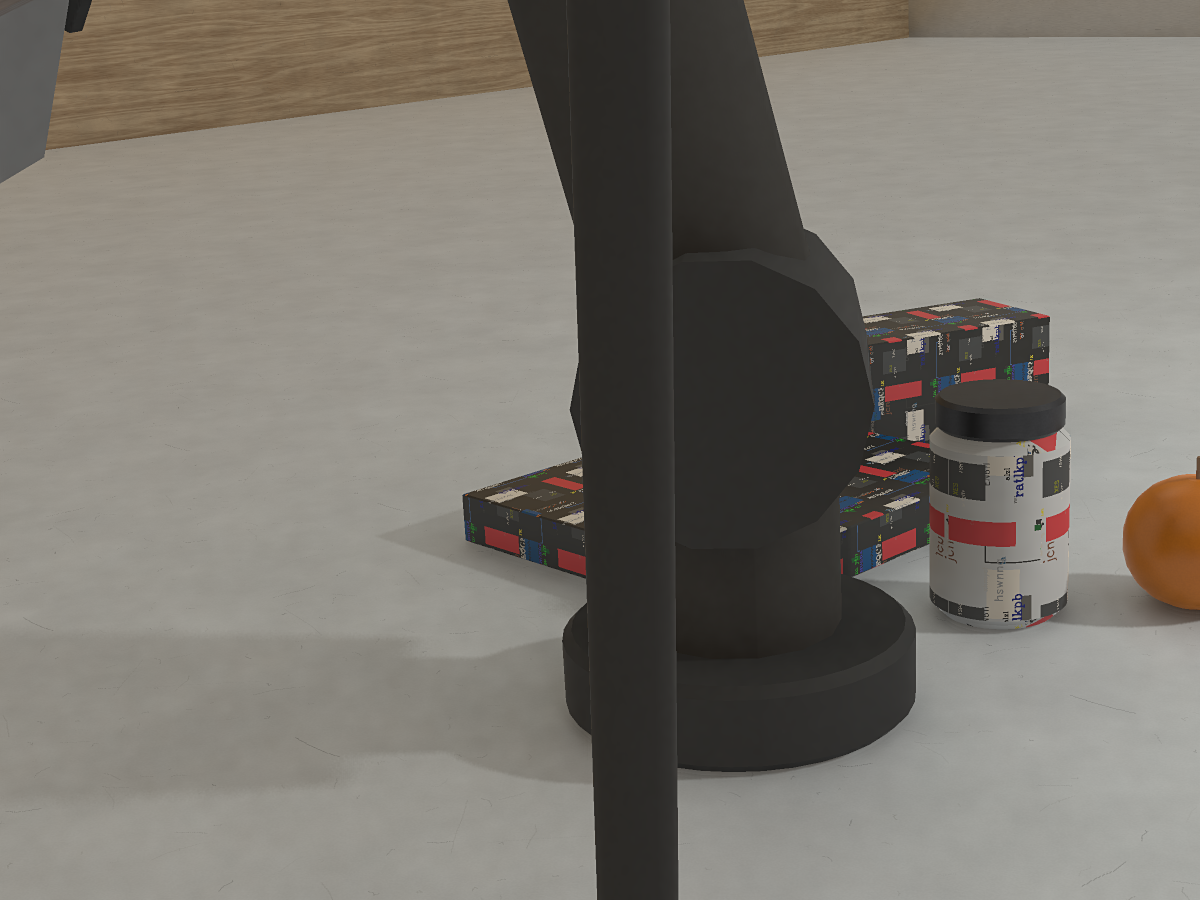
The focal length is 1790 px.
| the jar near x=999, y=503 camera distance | 77.3 cm. |
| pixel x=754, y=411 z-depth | 64.3 cm. |
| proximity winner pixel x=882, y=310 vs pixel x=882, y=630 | Pixel x=882, y=630. |
